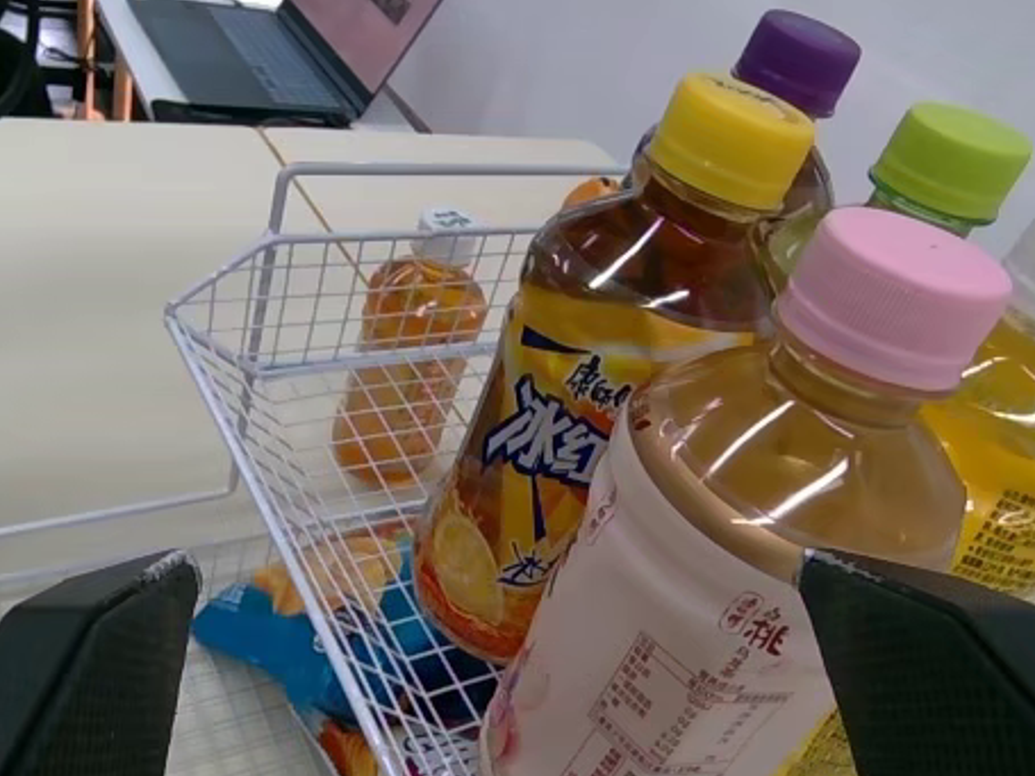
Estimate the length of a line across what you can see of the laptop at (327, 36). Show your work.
True size ≈ 34.2 cm
Endpoints: (170, 72), (434, 12)
Size in pixels = sqrt((434 - 170)^2 + (72 - 12)^2) = 271 px
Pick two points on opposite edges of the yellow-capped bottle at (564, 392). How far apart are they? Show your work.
True size ≈ 15.0 cm
Endpoints: (417, 586), (786, 103)
Size in pixels = sqrt((786 - 417)^2 + (586 - 103)^2) = 608 px
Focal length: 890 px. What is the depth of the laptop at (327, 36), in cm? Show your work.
Distance from the camera = focal length * true size / size in pixels = 890 * 34.2 / 271 = 112.3 cm
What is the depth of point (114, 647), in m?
0.08
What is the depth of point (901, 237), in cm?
13.4
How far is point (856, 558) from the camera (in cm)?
9.8
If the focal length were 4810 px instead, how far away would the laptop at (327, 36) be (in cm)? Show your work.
Distance from the camera = focal length * true size / size in pixels = 4810 * 34.2 / 271 = 607.0 cm
